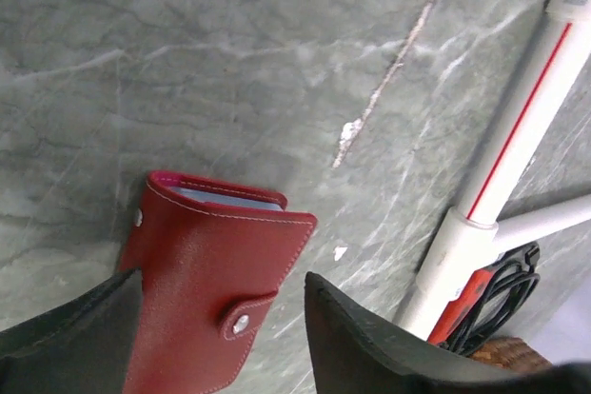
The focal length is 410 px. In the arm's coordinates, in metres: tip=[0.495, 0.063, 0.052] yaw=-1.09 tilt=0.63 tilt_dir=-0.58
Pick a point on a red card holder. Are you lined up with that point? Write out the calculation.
Red card holder: at (207, 258)
Going straight down, the gripper lands at: (210, 266)
Offset right in the picture: about 0.000 m
Offset up in the picture: about 0.004 m
Picture right, in the arm's axes = (cos(yaw), sin(yaw)) = (cos(-1.09), sin(-1.09)) = (0.462, -0.887)
Picture up, in the arm's axes = (-sin(yaw), cos(yaw)) = (0.887, 0.462)
Move = offset right * picture right + offset up * picture up = 0.000 * (0.462, -0.887) + 0.004 * (0.887, 0.462) = (0.004, 0.002) m
New position = tip + move = (0.495, 0.063) + (0.004, 0.002) = (0.499, 0.065) m
Distance to move = sqrt(0.004^2 + 0.002^2) = 0.004 m
Lined up (within 0.02 m)? 0.004 < 0.02, so yes
